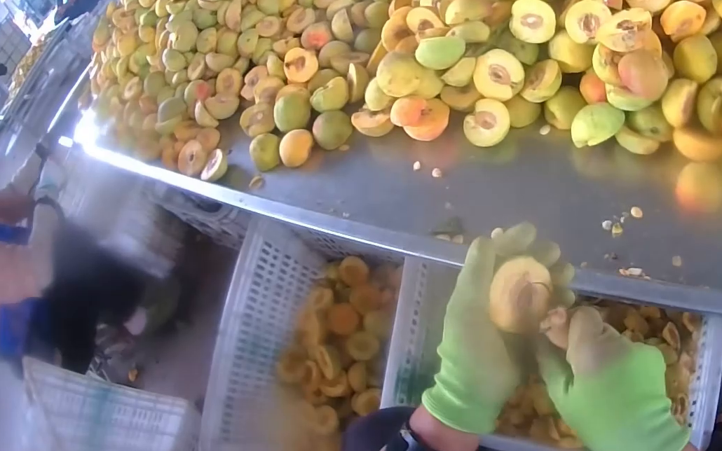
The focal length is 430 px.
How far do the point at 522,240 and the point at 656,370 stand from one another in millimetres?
142

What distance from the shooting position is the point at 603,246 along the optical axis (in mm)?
406

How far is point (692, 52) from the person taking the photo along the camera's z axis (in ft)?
1.12

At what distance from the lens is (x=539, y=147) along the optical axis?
508 millimetres

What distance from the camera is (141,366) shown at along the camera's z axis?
1.13 m

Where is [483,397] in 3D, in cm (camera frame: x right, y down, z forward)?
(8.1, 12.5, 28.3)

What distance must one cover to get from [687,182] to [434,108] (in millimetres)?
328

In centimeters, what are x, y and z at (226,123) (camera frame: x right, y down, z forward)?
(-27.7, -19.2, 81.7)

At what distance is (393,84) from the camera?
52.3cm

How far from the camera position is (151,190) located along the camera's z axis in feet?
3.47

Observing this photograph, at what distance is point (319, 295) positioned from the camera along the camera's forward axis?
2.876ft

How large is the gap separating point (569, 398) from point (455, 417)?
0.08 m

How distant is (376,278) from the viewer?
872 millimetres

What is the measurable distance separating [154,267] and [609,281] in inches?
45.61

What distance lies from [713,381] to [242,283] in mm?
769

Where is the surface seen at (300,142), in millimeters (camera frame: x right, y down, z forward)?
(-96, -123, 644)

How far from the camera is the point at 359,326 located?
0.83m
